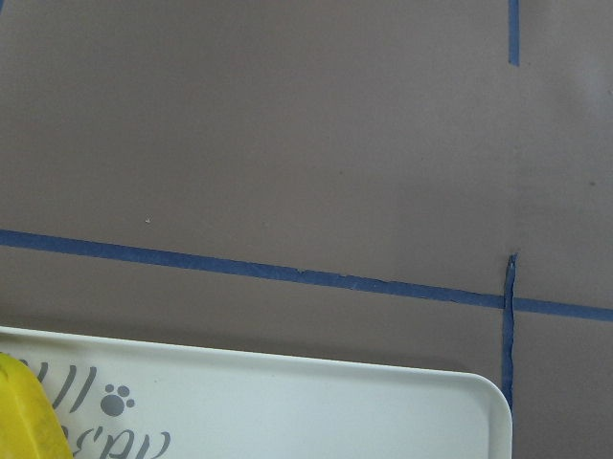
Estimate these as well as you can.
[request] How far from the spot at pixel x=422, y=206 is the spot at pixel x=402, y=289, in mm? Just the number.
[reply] 67
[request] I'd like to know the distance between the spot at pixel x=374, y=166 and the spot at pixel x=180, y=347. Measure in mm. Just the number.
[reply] 191
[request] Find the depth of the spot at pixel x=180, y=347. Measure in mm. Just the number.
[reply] 287
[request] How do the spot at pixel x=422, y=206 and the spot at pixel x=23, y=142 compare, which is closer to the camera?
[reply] spot at pixel x=23, y=142
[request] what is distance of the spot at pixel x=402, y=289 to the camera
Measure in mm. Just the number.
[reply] 331
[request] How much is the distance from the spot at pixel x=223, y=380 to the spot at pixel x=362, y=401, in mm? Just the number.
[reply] 97
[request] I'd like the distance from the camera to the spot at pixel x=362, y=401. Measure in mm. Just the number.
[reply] 309
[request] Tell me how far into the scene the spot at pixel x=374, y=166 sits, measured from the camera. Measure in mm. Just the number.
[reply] 343
